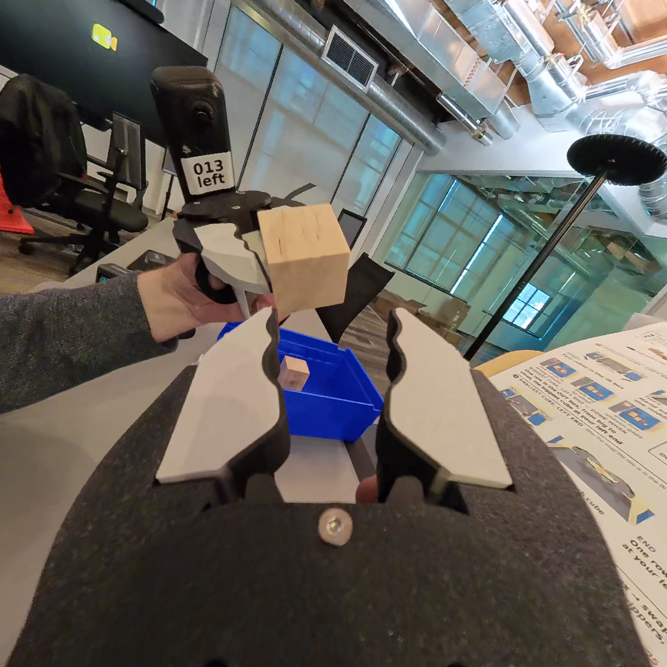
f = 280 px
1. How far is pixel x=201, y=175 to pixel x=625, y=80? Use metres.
Best guess: 3.40 meters.
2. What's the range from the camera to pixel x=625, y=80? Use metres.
Roughly 2.07 meters.
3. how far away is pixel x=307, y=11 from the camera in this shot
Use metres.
Maybe 3.35 meters.
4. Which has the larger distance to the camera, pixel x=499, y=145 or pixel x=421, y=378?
It would be pixel x=499, y=145.
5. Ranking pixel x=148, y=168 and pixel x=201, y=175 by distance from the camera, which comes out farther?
Pixel x=148, y=168 is further.
